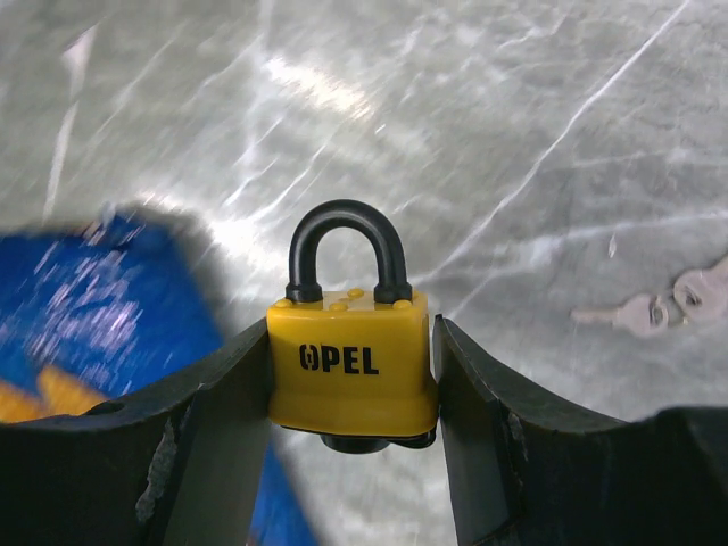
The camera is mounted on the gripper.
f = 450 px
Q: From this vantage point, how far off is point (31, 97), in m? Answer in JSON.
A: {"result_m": 0.218}
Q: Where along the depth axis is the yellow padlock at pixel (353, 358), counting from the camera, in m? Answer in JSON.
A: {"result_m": 0.120}
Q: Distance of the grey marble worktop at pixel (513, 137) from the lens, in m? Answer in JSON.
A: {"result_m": 0.191}
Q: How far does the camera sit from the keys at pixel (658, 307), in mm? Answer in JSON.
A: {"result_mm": 201}
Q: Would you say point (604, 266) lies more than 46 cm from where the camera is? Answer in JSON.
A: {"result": false}
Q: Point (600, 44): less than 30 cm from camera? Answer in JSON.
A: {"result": true}
